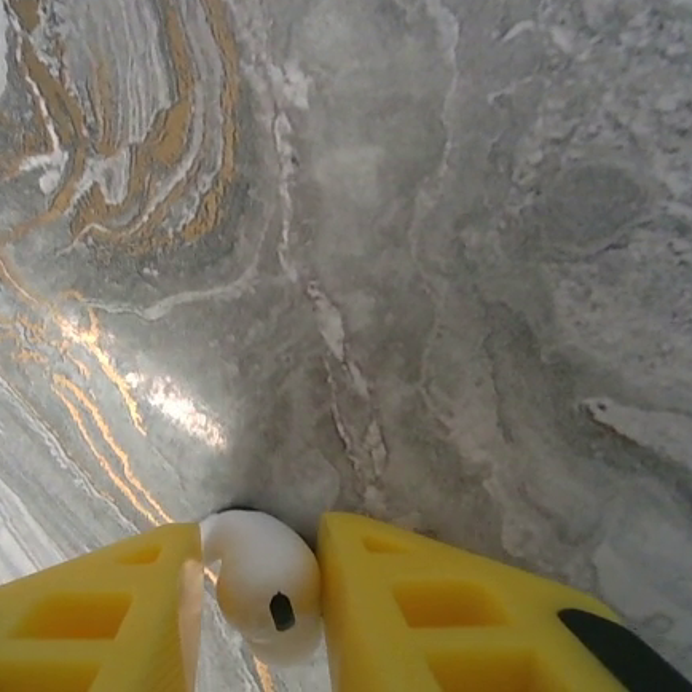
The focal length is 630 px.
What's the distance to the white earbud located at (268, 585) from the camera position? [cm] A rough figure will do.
9
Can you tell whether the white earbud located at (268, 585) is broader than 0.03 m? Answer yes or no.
no
